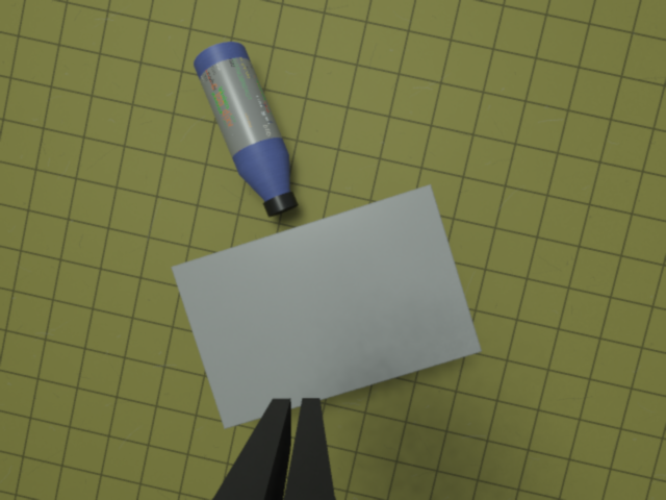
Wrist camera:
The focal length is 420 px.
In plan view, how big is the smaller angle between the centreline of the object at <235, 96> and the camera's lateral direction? approximately 68°
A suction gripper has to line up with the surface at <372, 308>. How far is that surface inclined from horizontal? approximately 0°
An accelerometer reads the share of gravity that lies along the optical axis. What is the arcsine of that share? approximately 87°
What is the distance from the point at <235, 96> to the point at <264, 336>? approximately 204mm
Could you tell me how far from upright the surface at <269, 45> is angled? approximately 90°
